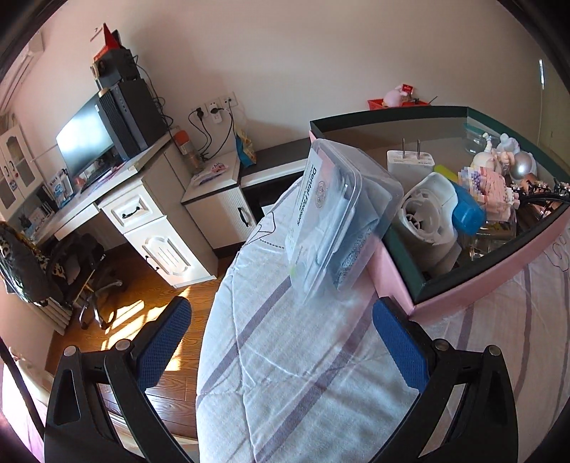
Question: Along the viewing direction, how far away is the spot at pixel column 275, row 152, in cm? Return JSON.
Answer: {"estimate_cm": 112.1}

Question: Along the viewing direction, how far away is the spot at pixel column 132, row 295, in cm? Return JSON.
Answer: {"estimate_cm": 120.7}

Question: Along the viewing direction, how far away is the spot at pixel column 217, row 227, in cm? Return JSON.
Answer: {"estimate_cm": 108.6}

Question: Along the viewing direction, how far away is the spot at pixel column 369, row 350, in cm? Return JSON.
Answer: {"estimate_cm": 10.5}

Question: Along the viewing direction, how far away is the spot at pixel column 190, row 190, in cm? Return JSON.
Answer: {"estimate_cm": 100.2}

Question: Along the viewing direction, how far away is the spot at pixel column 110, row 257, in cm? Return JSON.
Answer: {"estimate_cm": 161.9}

